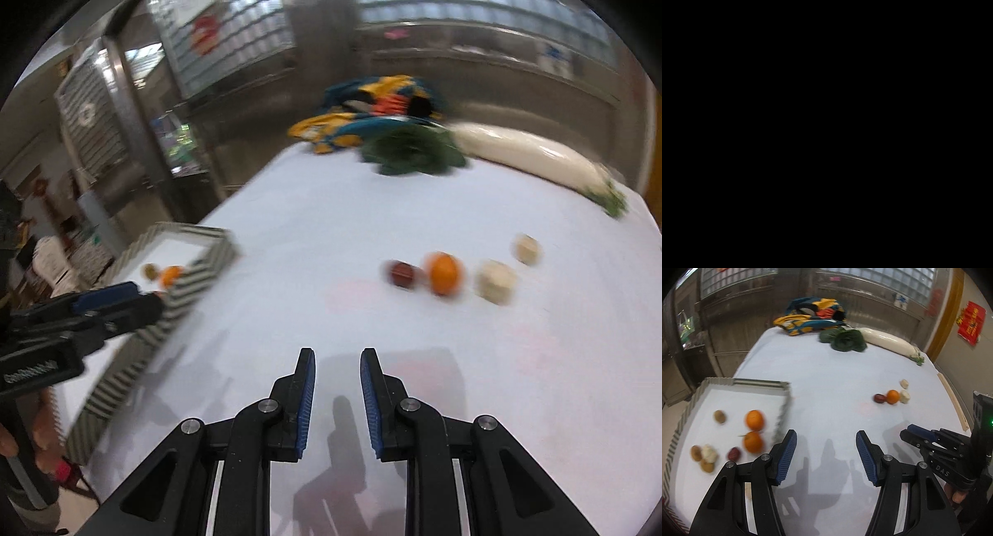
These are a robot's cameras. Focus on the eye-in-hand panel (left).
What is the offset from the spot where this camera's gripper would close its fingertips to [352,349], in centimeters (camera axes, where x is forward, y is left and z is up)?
(4.5, -1.3, -0.3)

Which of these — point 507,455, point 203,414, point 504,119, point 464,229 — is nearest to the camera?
point 507,455

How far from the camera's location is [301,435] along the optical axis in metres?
0.076

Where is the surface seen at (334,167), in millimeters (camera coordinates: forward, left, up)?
(401, -3, 217)

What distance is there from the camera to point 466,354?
0.151 metres

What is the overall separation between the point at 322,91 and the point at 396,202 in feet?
1.763

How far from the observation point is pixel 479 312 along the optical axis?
169 mm

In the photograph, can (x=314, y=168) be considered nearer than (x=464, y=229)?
No

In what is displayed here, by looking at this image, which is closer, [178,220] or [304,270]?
[304,270]

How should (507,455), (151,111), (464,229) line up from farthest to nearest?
(151,111)
(464,229)
(507,455)

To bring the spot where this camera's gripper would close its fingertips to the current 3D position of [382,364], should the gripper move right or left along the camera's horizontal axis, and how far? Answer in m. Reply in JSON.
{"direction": "right", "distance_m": 0.032}

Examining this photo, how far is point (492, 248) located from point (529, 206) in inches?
4.69

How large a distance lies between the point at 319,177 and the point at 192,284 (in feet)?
0.852

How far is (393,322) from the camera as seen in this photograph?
0.182 meters

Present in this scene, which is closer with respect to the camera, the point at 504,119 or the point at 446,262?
the point at 446,262

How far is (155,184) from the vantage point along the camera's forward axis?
1.404 meters

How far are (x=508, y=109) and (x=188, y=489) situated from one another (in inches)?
27.92

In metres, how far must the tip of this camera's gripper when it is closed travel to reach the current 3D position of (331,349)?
0.049

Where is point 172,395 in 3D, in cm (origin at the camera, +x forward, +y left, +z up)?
(17.3, 13.6, -8.7)

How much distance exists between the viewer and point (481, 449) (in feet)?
0.176

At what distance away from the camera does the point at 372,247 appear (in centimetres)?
24.1

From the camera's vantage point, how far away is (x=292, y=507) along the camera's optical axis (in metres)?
0.108

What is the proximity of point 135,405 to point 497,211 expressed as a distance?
1.427ft

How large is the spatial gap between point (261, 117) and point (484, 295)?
88.8 centimetres

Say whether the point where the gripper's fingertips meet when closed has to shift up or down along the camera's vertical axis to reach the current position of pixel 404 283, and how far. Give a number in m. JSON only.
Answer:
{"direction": "up", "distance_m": 0.045}

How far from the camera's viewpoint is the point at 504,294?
0.529ft

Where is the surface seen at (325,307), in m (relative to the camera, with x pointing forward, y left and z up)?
(0.204, 0.006, -0.011)
